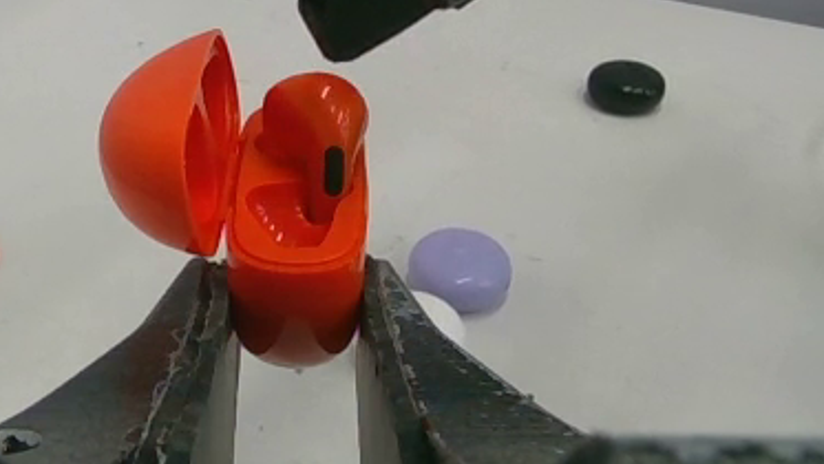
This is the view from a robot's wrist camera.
### How far is the red earbud at x=314, y=111 laterally from where the fingertips are? Use a full sentence.
To be in line with the red earbud at x=314, y=111, the fingertips should slide 0.2 centimetres right.

### The red earbud at x=314, y=111 — depth? Use a full sentence.
Seen from the camera, the red earbud at x=314, y=111 lies at a depth of 13.3 centimetres.

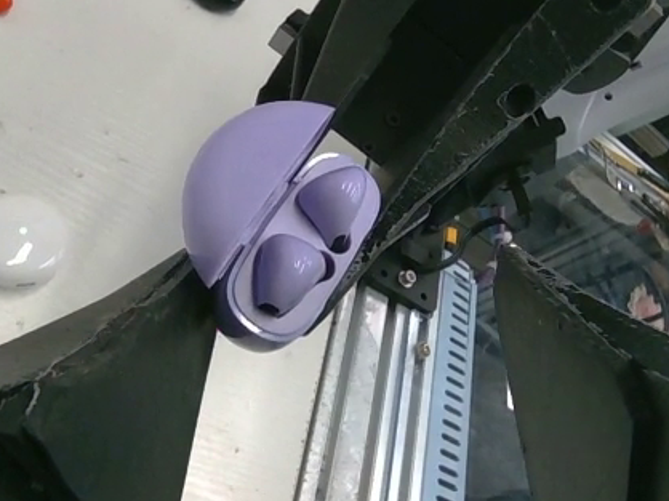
### How far is the lilac earbud at x=330, y=200 laterally from where the fingertips are? Use a full sentence.
To be in line with the lilac earbud at x=330, y=200, the fingertips should slide 0.5 centimetres left.

### The lilac earbud at x=330, y=200 — depth? Use a full sentence.
Seen from the camera, the lilac earbud at x=330, y=200 lies at a depth of 13.1 centimetres.

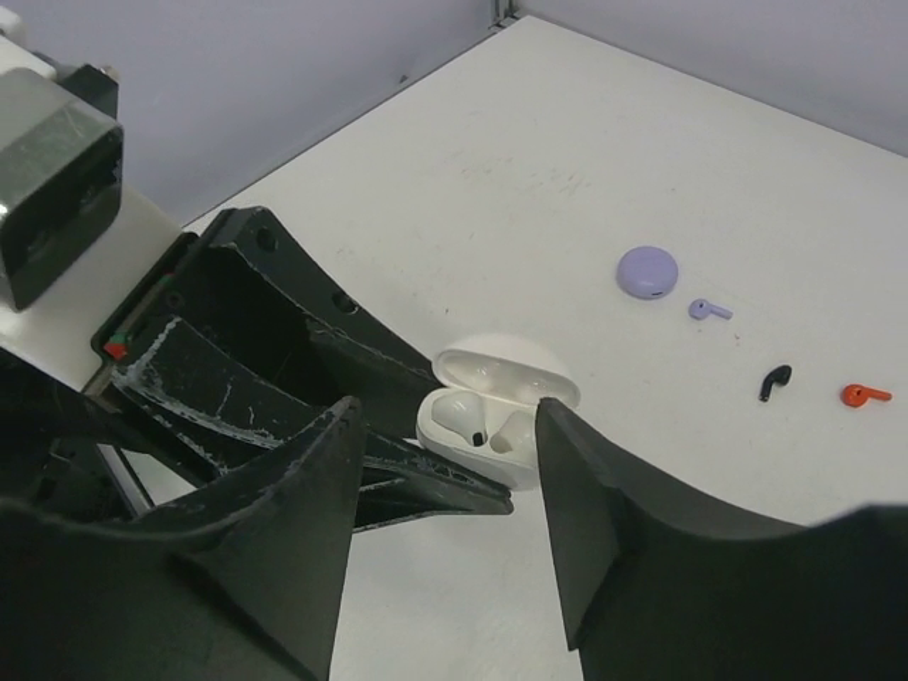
### How far is the lilac earbud at x=701, y=308 laterally from where the fingertips are? Use a full sentence.
To be in line with the lilac earbud at x=701, y=308, the fingertips should slide 20.0 centimetres right.

### The lilac earbud at x=701, y=308 — depth? Use a full sentence.
Seen from the camera, the lilac earbud at x=701, y=308 lies at a depth of 44.5 centimetres.

